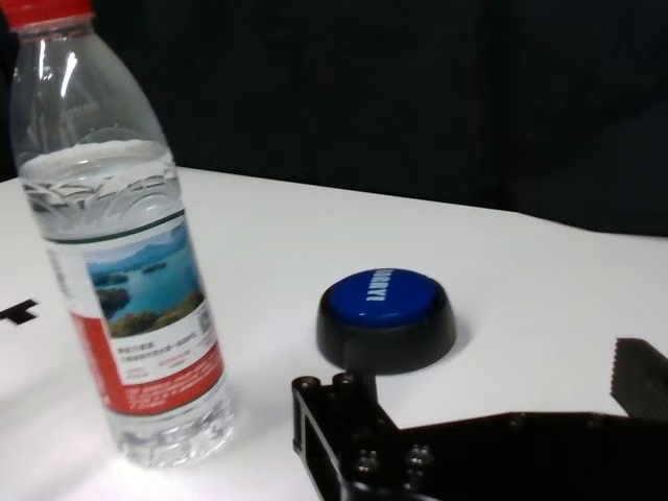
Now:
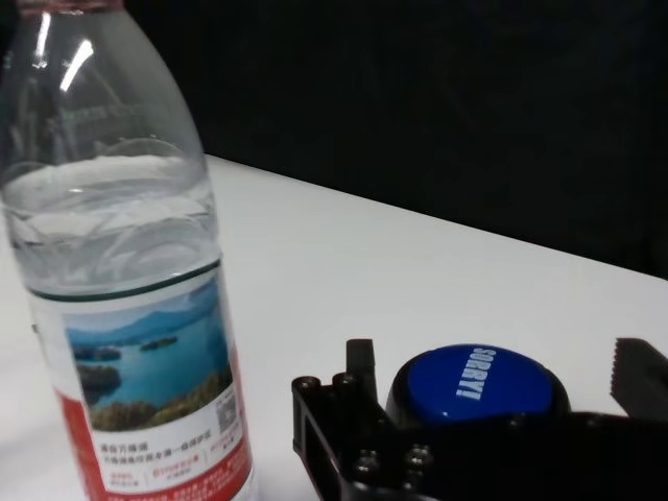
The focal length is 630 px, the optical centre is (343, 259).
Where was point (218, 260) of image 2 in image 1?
[183, 210]
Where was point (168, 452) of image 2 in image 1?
[168, 348]
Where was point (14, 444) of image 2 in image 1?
[10, 399]
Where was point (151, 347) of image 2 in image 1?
[149, 270]
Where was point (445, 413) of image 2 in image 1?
[362, 314]
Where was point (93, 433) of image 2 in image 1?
[111, 340]
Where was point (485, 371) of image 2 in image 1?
[386, 282]
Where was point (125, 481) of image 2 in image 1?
[139, 374]
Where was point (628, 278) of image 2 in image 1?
[490, 214]
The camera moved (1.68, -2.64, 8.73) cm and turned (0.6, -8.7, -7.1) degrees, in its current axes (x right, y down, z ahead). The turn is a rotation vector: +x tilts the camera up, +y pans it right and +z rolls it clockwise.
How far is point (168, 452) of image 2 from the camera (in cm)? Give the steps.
In image 1: (168, 348)
Lens distortion: small
Without the rotation = (168, 348) rotated by (-0.6, 8.7, 7.1) degrees = (258, 336)
Parallax in y = 336 - 452 = -116 px
Pixels from centre = 336 - 259 = 77 px
Depth = (focal length · move down - pixels from centre · move ahead) / parallax = (630 · (-2.64) - 77 · 8.73) / (-116) = (-1663.2 - 672.21) / (-116) = -2335.41 / (-116) = 20.1 cm
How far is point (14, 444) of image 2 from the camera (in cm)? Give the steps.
In image 1: (10, 399)
Lens distortion: small
Without the rotation = (10, 399) rotated by (-0.6, 8.7, 7.1) degrees = (110, 363)
Parallax in x = 110 - 14 = 96 px
Pixels from centre = 110 - 343 = -233 px
Depth = (focal length · move right - pixels from centre · move ahead) / parallax = (630 · 1.68 - (-233) · 8.73) / 96 = (1058.4 - (-2034.09)) / 96 = 3092.49 / 96 = 32.2 cm
